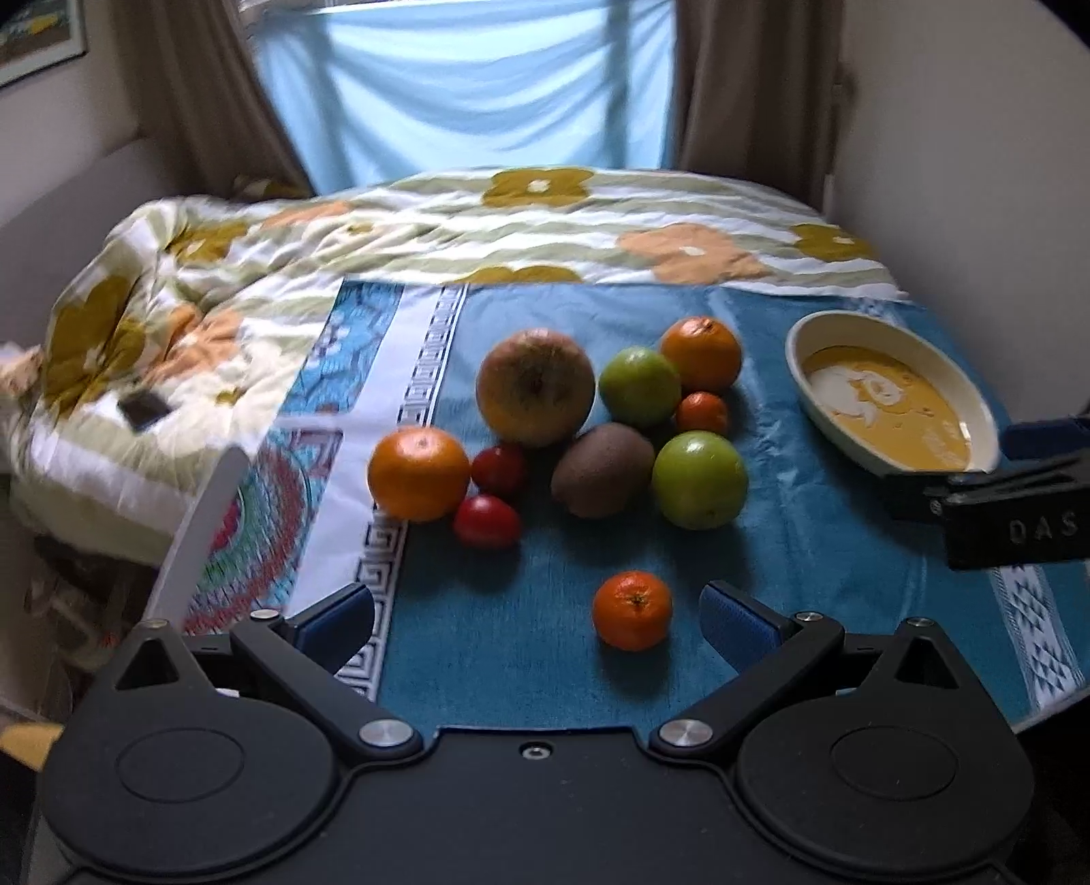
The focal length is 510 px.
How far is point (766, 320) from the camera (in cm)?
42.4
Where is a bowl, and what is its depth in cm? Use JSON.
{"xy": [823, 330], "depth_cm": 37.8}
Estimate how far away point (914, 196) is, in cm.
85.6
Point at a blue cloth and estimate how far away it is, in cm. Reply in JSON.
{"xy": [376, 90], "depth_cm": 122.3}
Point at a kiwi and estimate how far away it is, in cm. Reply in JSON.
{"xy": [603, 471], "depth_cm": 27.3}
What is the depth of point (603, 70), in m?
1.21
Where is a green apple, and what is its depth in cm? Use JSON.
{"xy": [698, 477], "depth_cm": 25.8}
